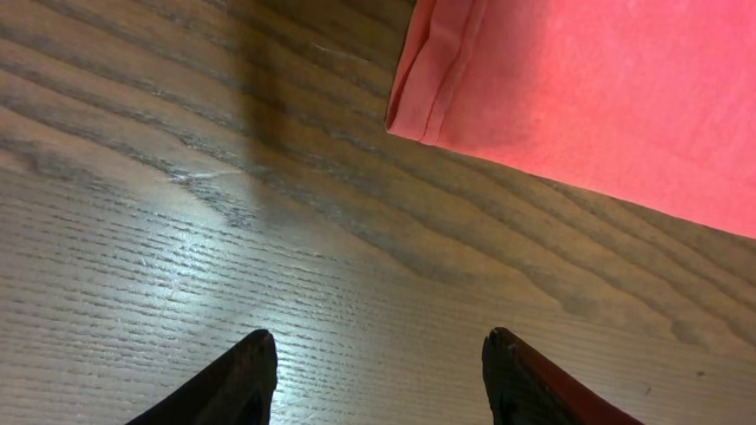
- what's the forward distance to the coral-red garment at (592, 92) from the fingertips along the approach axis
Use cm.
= 9.1
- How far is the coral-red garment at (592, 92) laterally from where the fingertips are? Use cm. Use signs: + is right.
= 8.7
